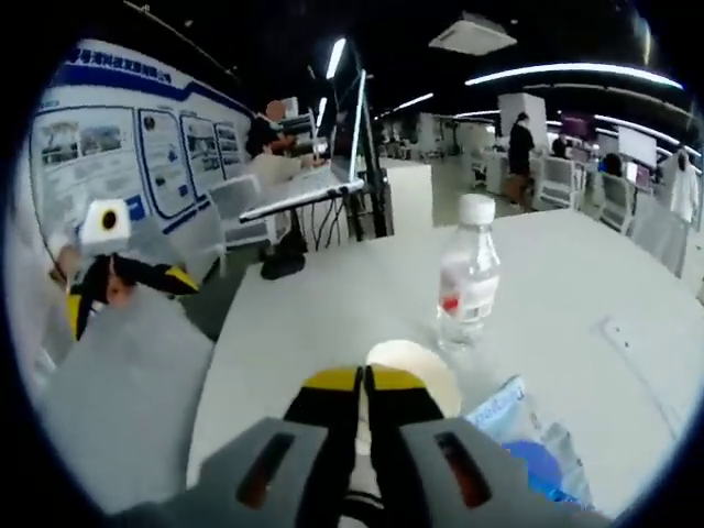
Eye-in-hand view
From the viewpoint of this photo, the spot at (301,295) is 39.0 cm away.
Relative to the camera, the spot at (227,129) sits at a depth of 286.7 cm.
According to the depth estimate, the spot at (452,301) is 20.7 cm from the camera.
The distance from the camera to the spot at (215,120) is 240.4 cm.
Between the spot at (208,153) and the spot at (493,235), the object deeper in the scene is the spot at (208,153).
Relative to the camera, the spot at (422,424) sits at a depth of 6.1 cm.
